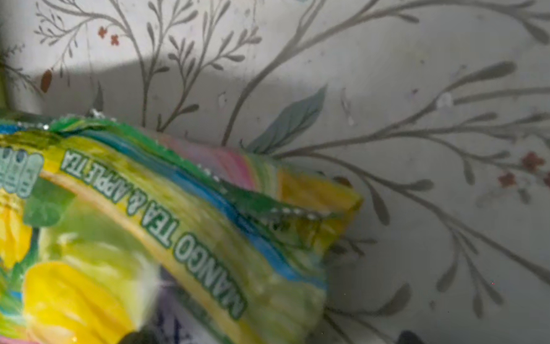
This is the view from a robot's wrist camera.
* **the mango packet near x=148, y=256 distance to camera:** 10 cm
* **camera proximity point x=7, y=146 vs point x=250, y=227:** Point x=250, y=227
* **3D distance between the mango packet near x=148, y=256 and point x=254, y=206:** 3 cm
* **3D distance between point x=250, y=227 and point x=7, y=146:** 9 cm
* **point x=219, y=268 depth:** 9 cm
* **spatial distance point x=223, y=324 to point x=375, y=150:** 5 cm
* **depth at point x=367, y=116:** 11 cm
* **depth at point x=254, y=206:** 9 cm
